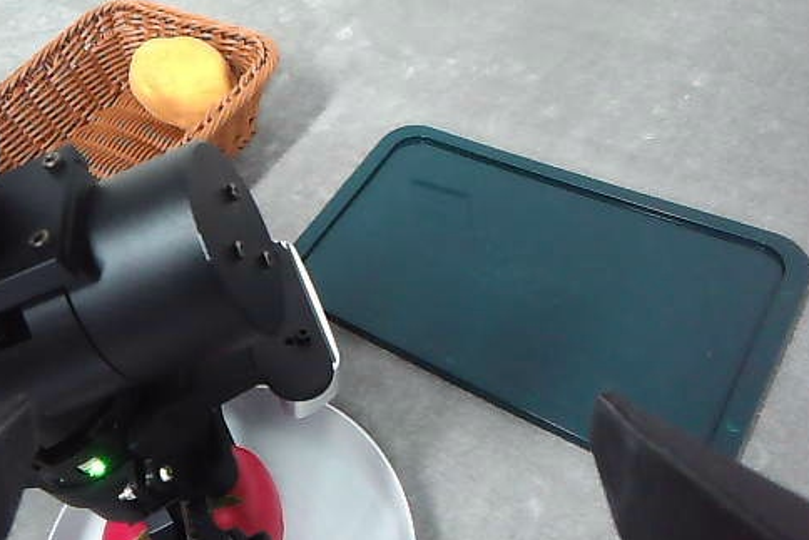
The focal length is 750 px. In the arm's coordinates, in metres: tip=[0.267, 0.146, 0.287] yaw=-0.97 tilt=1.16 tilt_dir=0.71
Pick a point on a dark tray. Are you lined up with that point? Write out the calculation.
Dark tray: at (545, 286)
Going straight down, the gripper lands: below the picture
Error right in the picture ≈ 0.076 m
Error up in the picture ≈ 0.217 m
Picture right, in the arm's axes = (cos(yaw), sin(yaw)) = (cos(-0.97), sin(-0.97)) = (0.565, -0.825)
Picture up, in the arm's axes = (-sin(yaw), cos(yaw)) = (0.825, 0.565)
Move = error right × picture right + error up × picture up = 0.076 × (0.565, -0.825) + 0.217 × (0.825, 0.565) = (0.222, 0.060) m
Goal = tip + move = (0.267, 0.146) + (0.222, 0.060) = (0.489, 0.206) m
Length of the move = √(0.222² + 0.060²) = 0.230 m
Lined up (within 0.02 m)? 0.230 ≥ 0.02, so no
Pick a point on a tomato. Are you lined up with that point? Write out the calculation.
Tomato: at (249, 509)
Going straight down, the gripper lands: below the picture
Error right in the picture ≈ -0.076 m
Error up in the picture ≈ 0.081 m
Picture right, in the arm's axes = (cos(yaw), sin(yaw)) = (cos(-0.97), sin(-0.97)) = (0.565, -0.825)
Picture up, in the arm's axes = (-sin(yaw), cos(yaw)) = (0.825, 0.565)
Move = error right × picture right + error up × picture up = -0.076 × (0.565, -0.825) + 0.081 × (0.825, 0.565) = (0.024, 0.108) m
Goal = tip + move = (0.267, 0.146) + (0.024, 0.108) = (0.291, 0.254) m
Length of the move = √(0.024² + 0.108²) = 0.111 m
Lined up (within 0.02 m)? 0.111 ≥ 0.02, so no
